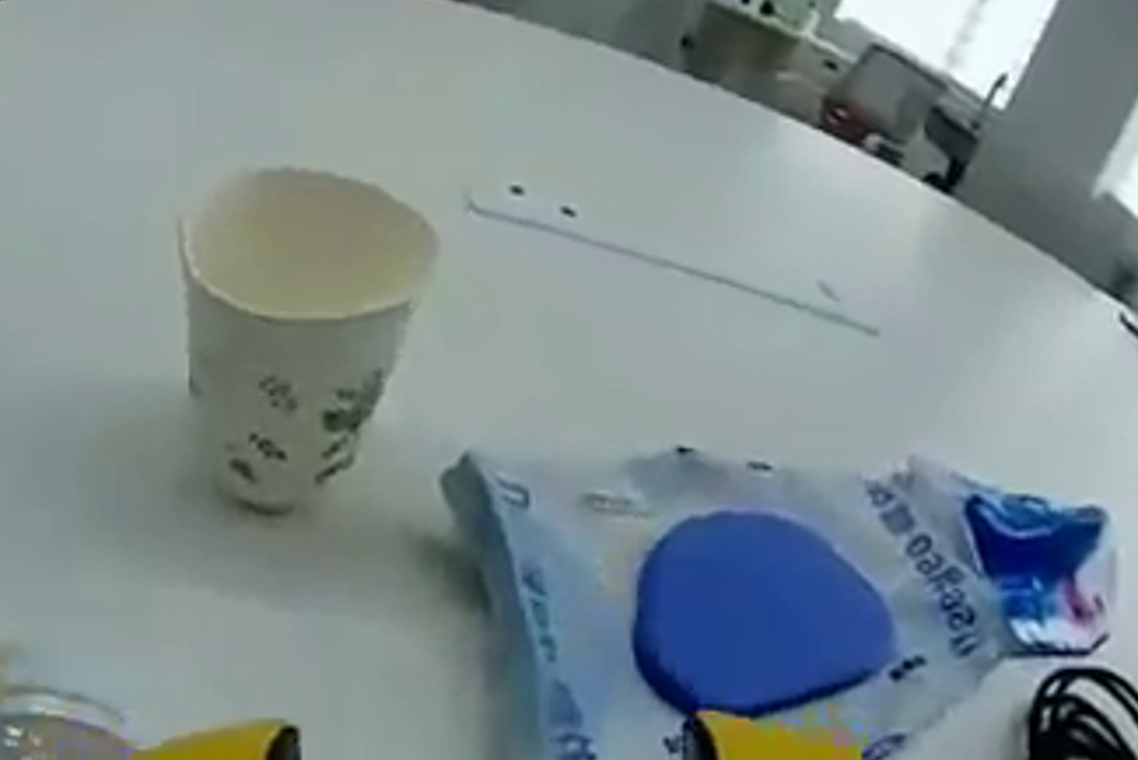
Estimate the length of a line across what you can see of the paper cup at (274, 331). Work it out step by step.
Real size ≈ 9.5 cm
Edge pixels: (215, 484), (336, 174)
Size in pixels = √((336 − 215)² + (484 − 174)²) = 333 px
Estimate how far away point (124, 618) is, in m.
0.169
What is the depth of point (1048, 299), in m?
0.798
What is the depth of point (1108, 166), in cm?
191.3
